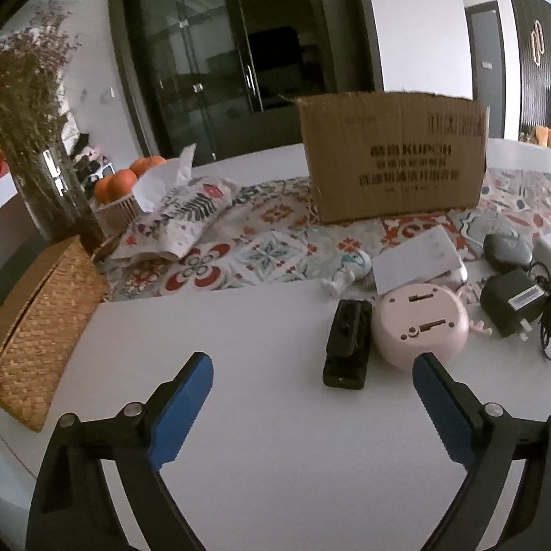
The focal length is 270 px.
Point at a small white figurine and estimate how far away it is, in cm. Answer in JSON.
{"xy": [346, 271], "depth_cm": 23.2}
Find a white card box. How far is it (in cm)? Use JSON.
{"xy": [417, 258], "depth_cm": 21.1}
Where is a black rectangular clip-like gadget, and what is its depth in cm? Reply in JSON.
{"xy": [346, 344], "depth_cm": 15.0}
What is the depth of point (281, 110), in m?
0.702
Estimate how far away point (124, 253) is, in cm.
31.4
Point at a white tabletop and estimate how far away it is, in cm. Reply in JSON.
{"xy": [272, 443], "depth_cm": 15.2}
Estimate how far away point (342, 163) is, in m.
0.272
